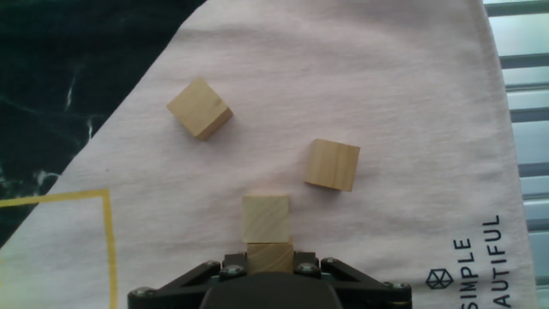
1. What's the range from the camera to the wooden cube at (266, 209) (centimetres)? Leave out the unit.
25
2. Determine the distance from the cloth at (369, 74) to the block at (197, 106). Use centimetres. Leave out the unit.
13
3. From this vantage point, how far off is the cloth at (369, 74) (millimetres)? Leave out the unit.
284
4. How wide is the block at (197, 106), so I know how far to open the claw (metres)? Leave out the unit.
0.04
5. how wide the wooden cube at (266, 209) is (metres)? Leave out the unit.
0.03
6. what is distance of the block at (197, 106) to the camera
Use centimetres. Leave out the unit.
25
